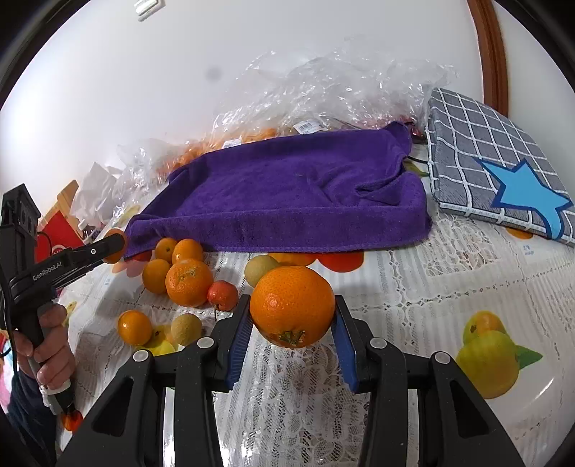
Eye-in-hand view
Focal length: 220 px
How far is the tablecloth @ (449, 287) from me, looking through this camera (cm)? 12.9 cm.
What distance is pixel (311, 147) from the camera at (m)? It's about 0.321 m away.
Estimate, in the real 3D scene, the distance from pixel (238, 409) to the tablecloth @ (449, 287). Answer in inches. I get 6.5 in.
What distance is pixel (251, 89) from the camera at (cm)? Maybe 38.2 cm.
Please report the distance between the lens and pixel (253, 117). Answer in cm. Its depth is about 41.0 cm.
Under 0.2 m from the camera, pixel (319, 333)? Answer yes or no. yes
